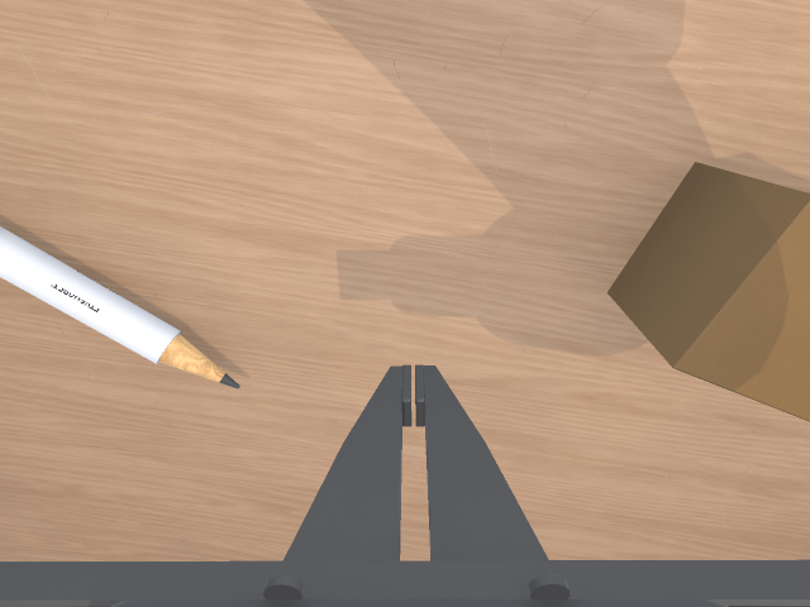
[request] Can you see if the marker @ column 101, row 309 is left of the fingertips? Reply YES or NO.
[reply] YES
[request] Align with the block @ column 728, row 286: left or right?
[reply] Right
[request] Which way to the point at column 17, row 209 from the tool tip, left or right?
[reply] Left
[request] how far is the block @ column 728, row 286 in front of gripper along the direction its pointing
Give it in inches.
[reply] 0.7 inches
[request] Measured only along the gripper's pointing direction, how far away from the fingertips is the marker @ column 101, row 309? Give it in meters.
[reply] 0.060 meters
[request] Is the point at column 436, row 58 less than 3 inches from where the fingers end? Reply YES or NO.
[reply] NO
